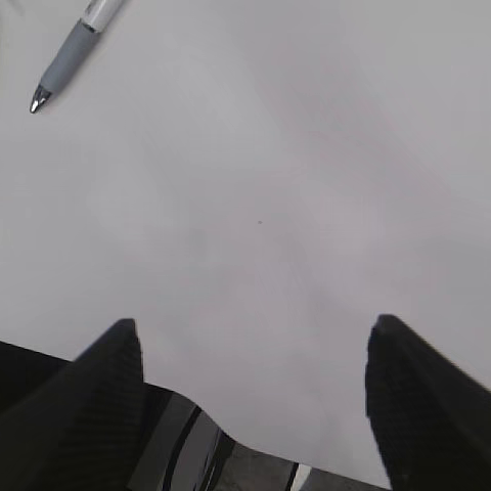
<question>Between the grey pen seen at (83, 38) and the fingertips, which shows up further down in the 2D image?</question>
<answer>the fingertips</answer>
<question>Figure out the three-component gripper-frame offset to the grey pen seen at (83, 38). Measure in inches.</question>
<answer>3.2 inches left, then 2.1 inches up, then 6.7 inches forward</answer>
